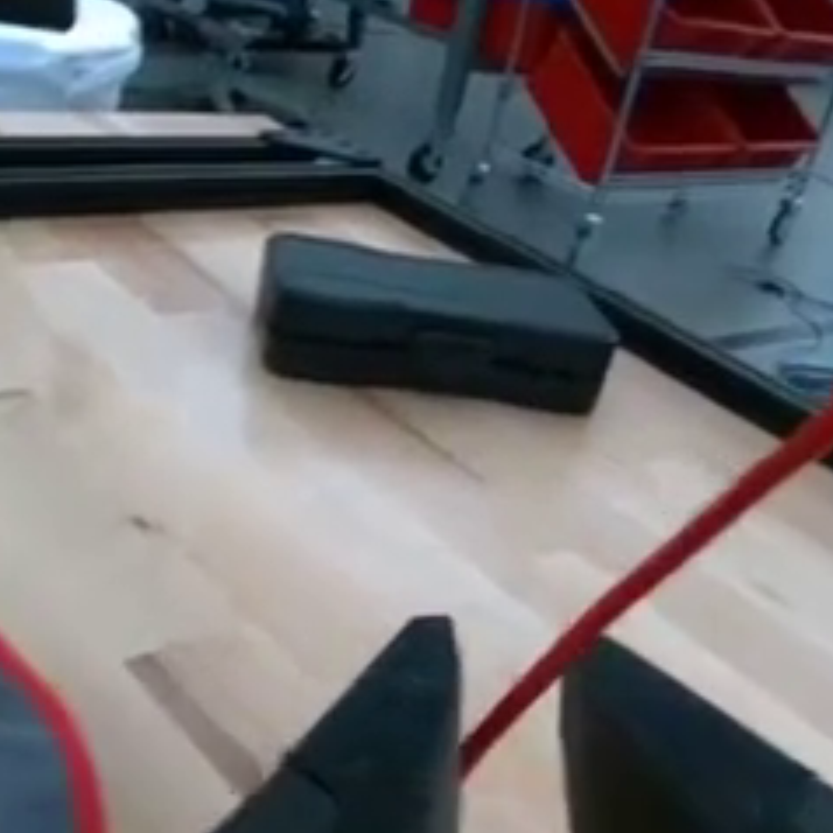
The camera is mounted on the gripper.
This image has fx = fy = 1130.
(1) how long the black case at (376,316) is?
A. 3.2 in B. 1.7 in C. 6.3 in
Solution: C
